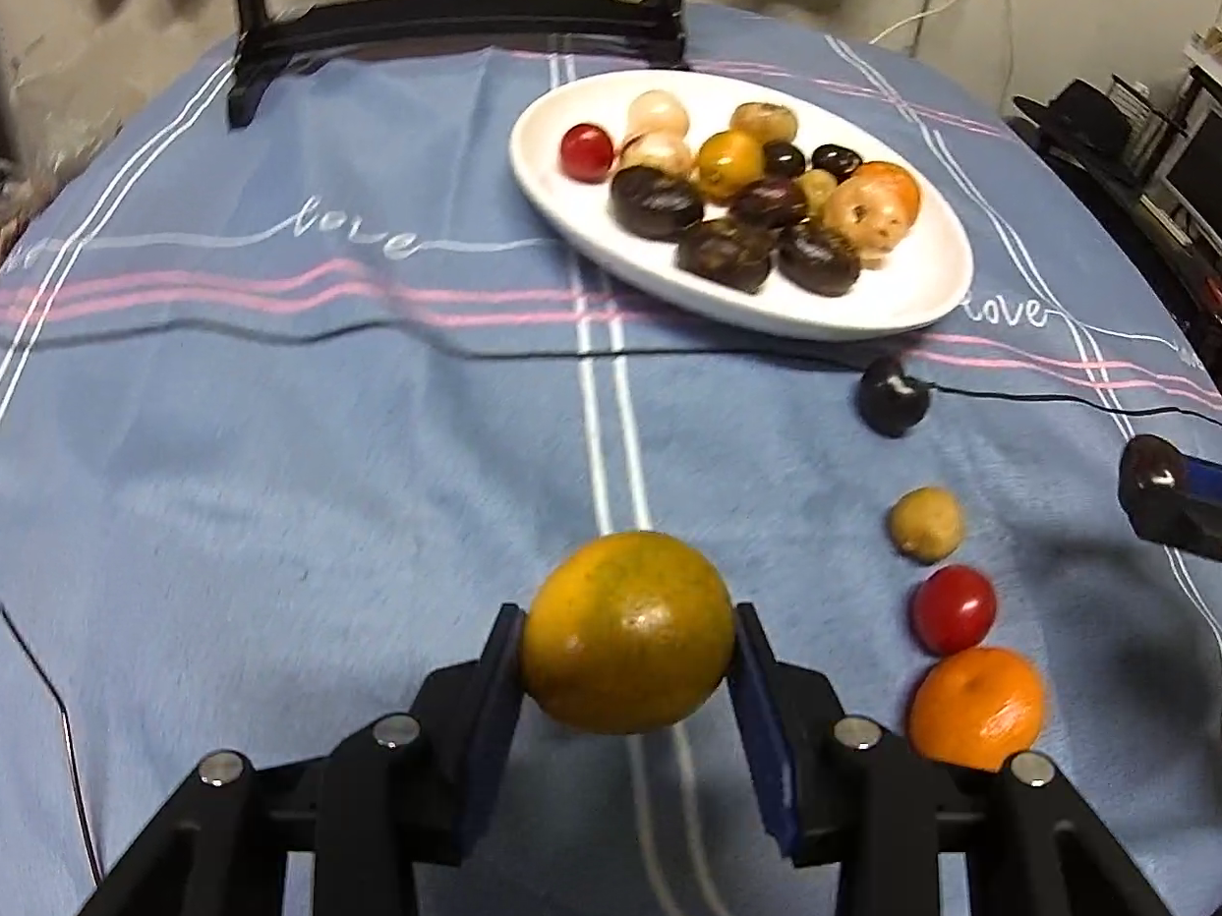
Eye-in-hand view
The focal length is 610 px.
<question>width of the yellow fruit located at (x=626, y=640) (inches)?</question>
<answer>Width-wise, the yellow fruit located at (x=626, y=640) comes in at 1.5 inches.</answer>
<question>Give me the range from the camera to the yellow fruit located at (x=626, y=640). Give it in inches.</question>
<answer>The camera is separated from the yellow fruit located at (x=626, y=640) by 3.9 inches.</answer>
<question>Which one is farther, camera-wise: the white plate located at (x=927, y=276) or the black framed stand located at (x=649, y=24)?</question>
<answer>From the camera's viewpoint, the farther of the white plate located at (x=927, y=276) and the black framed stand located at (x=649, y=24) is the black framed stand.</answer>
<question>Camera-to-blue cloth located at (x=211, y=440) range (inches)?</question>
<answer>From where the picture was taken, the blue cloth located at (x=211, y=440) is about 7.3 inches away.</answer>
